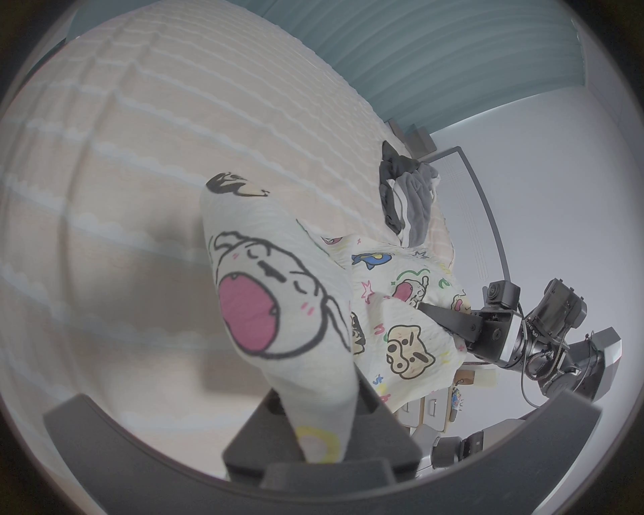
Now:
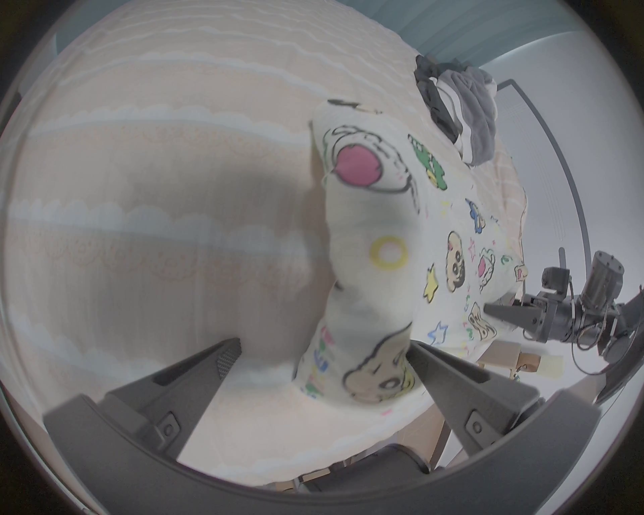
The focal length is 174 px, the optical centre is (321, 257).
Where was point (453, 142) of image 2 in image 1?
[397, 234]
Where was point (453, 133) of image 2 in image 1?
[397, 229]
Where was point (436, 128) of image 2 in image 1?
[387, 230]
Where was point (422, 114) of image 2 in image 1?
[379, 224]
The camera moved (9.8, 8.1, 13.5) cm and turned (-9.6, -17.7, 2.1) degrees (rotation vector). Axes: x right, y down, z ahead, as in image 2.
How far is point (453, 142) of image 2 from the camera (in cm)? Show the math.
Same point in image 1: (397, 234)
Lens distortion: too large to triangulate
Depth ≈ 26.2 cm
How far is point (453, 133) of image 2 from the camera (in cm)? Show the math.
Same point in image 1: (397, 229)
Lens distortion: too large to triangulate
Depth ≈ 24.5 cm
